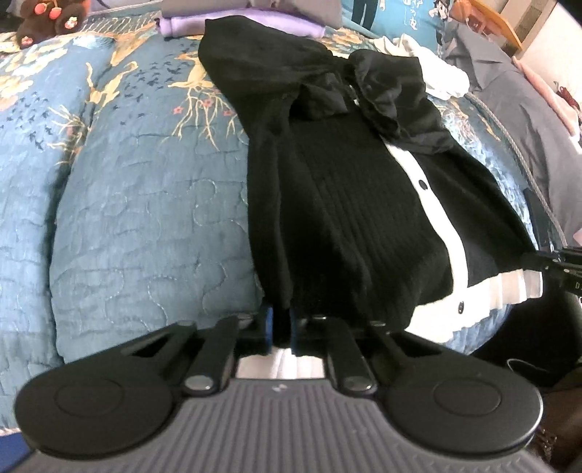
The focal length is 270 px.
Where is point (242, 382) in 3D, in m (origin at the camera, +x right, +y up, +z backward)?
(-0.009, -0.036, -0.061)

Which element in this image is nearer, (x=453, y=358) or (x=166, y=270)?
(x=453, y=358)

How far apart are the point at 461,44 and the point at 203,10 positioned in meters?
0.60

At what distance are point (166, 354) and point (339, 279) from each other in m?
0.11

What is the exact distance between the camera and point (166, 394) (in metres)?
0.05

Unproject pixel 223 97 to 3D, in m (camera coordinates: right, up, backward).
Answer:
(-0.046, 0.118, -0.205)

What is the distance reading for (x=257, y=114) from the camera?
0.640ft

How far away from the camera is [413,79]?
0.24 metres

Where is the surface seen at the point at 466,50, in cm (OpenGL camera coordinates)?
(45.1, 45.5, -42.2)

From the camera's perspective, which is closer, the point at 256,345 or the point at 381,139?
the point at 256,345

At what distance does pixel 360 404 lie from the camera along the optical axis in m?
0.05

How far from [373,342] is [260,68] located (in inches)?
8.85

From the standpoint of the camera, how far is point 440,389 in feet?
0.16

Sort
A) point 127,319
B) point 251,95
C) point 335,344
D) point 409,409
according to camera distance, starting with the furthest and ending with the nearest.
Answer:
point 251,95 > point 127,319 > point 335,344 > point 409,409

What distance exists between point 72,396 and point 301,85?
0.25 m

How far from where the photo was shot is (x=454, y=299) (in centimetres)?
17.8

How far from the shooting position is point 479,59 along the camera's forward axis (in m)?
0.40

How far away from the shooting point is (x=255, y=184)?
168 millimetres

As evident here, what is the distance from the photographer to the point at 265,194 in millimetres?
164

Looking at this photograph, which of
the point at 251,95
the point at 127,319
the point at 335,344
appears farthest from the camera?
the point at 251,95

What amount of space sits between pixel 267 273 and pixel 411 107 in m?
0.24

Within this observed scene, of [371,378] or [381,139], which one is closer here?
[371,378]

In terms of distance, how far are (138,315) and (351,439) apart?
13.2cm
